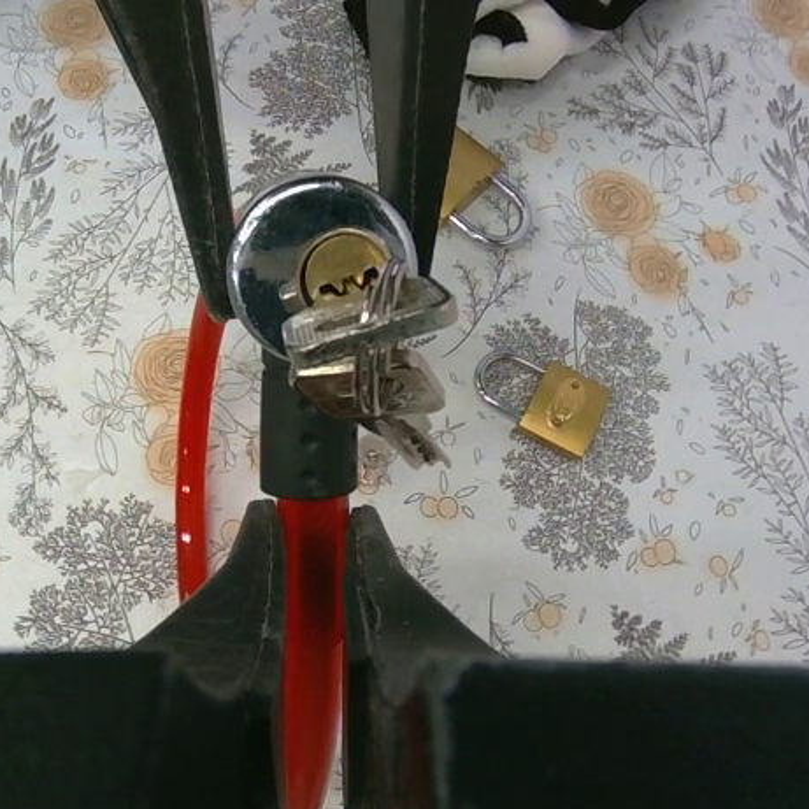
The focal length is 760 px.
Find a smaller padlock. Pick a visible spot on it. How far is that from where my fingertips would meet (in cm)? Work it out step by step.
Where the fingertips would meet: pixel (320, 523), depth ~ 14.9 cm
Smaller padlock: pixel (562, 413), depth ~ 33.3 cm
Ahead = object depth - fingertip depth = 33.3 - 14.9 = 18.4 cm
Right of the fingertips ~ 10.5 cm
Down from the fingertips ~ -2.5 cm
Distance = sqrt(ahead**2 + right**2 + down**2) = sqrt(18.4**2 + 10.5**2 + (-2.5)**2) = 21.3 cm
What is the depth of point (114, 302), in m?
0.351
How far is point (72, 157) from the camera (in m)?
0.377
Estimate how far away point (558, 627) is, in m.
0.313
